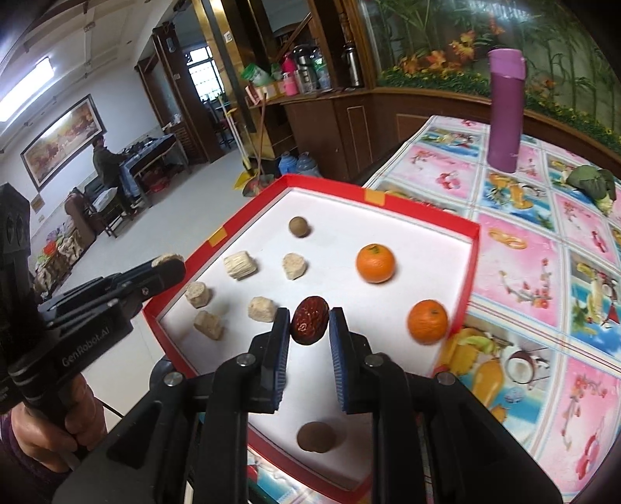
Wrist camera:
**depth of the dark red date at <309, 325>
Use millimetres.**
I'd estimate 116 millimetres.

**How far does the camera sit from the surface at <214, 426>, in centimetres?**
Depth: 4.8 centimetres.

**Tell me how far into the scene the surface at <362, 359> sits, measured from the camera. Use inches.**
Close to 3.2 inches.

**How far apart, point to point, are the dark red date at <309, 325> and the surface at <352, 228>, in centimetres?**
16.7 centimetres or so.

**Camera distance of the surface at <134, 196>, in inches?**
107.2 inches.

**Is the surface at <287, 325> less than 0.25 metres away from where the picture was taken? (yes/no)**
Yes.

